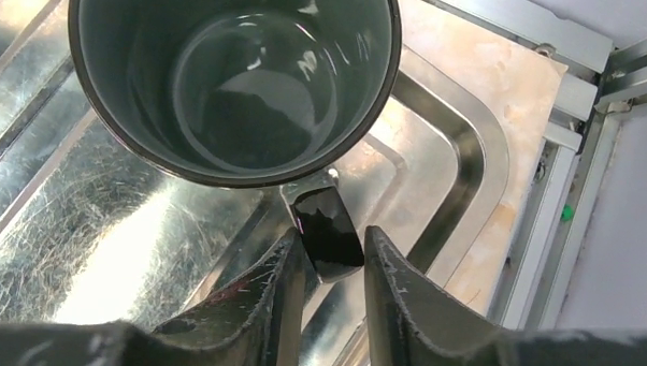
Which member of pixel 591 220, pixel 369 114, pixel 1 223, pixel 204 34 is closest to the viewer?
pixel 369 114

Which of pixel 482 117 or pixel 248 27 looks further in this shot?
pixel 482 117

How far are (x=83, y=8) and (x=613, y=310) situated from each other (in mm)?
274

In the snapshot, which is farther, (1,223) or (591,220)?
(591,220)

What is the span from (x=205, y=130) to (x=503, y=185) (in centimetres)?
13.6

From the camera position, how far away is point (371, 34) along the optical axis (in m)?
0.143

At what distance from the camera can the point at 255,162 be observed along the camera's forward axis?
16.8 centimetres

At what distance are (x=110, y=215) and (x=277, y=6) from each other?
117 mm

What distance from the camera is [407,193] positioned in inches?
8.58

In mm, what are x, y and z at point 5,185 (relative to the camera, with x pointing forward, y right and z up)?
(204, -136, -1)

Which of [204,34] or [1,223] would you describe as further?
[1,223]

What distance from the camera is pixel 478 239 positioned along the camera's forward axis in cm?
22.2

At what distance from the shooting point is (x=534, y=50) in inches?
9.92

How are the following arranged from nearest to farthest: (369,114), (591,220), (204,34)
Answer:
1. (369,114)
2. (204,34)
3. (591,220)

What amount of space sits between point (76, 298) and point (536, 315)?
0.244 metres

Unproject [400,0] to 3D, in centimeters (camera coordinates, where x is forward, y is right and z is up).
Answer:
(22.6, 3.8, 9.0)

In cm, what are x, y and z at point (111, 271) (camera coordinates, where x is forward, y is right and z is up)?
(20.6, -9.2, -3.8)

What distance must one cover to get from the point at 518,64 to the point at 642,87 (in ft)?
0.240

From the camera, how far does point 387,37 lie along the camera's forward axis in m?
0.135

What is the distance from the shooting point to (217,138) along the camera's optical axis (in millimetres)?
171

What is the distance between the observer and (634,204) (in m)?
0.252

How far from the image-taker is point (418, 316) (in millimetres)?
78

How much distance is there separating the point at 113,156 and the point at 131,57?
0.260 ft
